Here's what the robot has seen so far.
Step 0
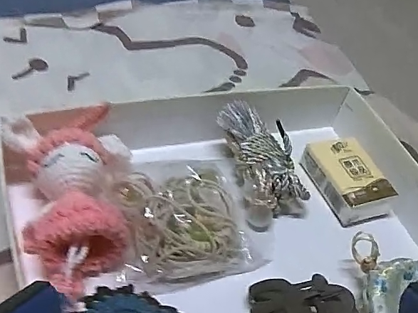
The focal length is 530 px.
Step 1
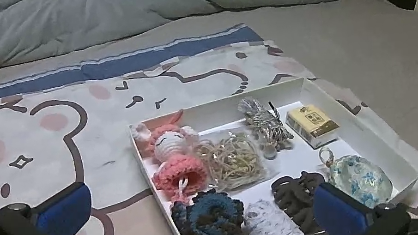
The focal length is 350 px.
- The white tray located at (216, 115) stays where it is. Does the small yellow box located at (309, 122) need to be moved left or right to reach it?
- Left
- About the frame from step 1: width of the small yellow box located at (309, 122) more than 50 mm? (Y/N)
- Y
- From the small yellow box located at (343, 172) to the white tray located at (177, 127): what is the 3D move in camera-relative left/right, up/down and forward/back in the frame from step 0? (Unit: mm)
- Left 134 mm; up 36 mm; back 2 mm
